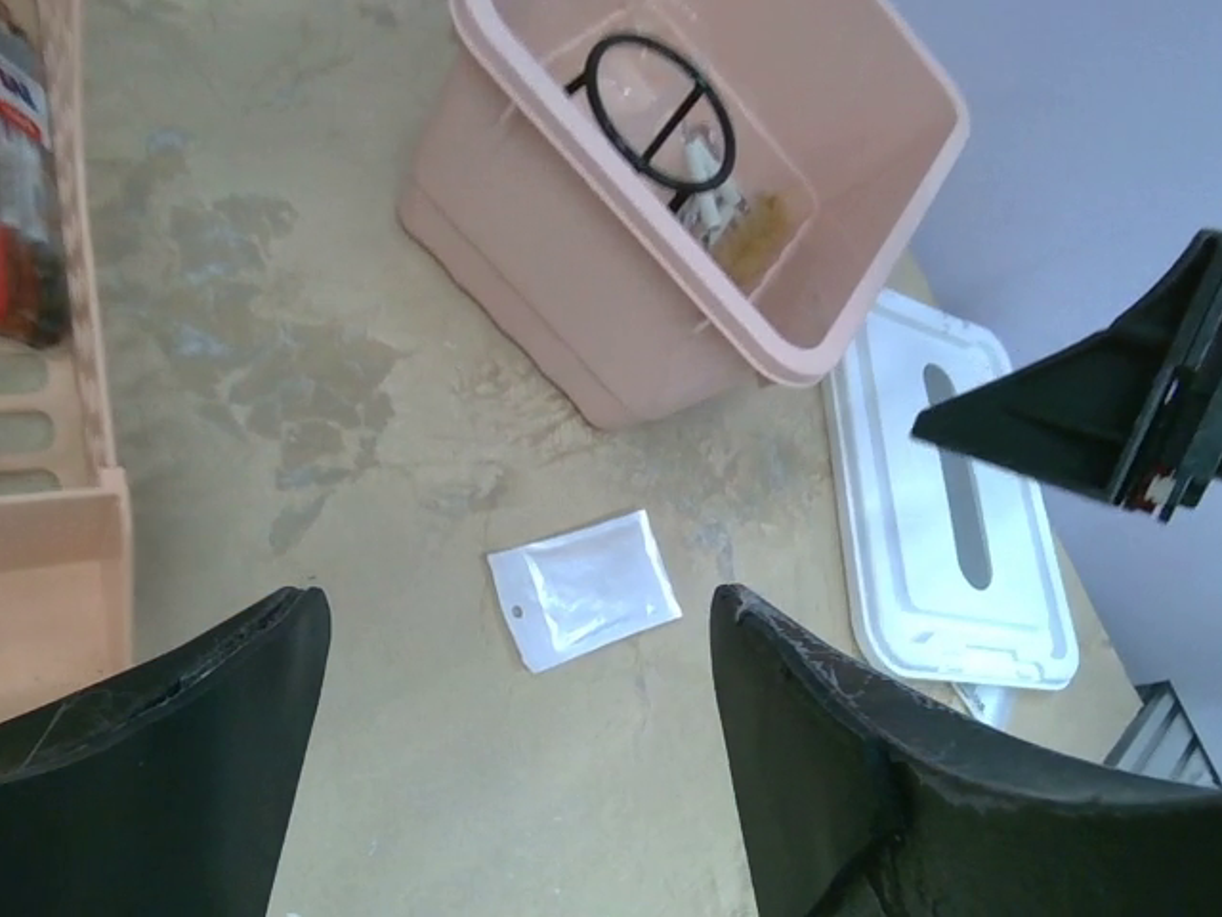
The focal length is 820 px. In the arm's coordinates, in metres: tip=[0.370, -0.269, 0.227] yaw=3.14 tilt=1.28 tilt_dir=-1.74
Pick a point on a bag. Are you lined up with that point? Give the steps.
Bag: pixel (587, 589)
Going straight down, the gripper lands at: (265, 719)
Offset right in the picture ≈ 0.145 m
Offset up in the picture ≈ 0.070 m
Picture right, in the arm's axes = (cos(yaw), sin(yaw)) = (cos(3.14), sin(3.14)) = (-1.000, 0.002)
Picture up, in the arm's axes = (-sin(yaw), cos(yaw)) = (-0.002, -1.000)
Move = offset right × picture right + offset up × picture up = 0.145 × (-1.000, 0.002) + 0.070 × (-0.002, -1.000) = (-0.145, -0.070) m
Target = tip + move = (0.370, -0.269) + (-0.145, -0.070) = (0.225, -0.339) m
Length of the move = √((-0.145)² + (-0.070)²) = 0.161 m
Lined up (within 0.02 m)? 0.161 ≥ 0.02, so no
